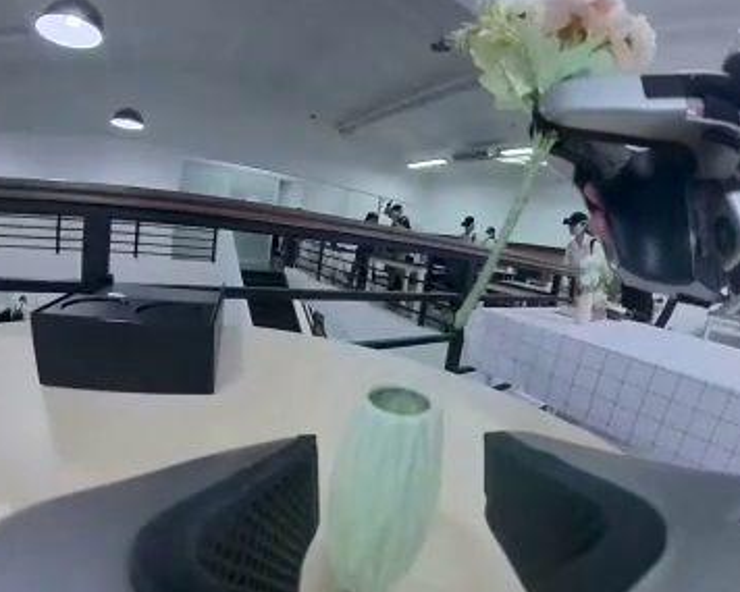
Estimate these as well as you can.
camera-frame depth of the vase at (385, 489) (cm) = 11.7
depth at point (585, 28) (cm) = 12.0
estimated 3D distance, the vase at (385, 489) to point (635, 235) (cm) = 17.1
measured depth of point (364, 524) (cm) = 11.9
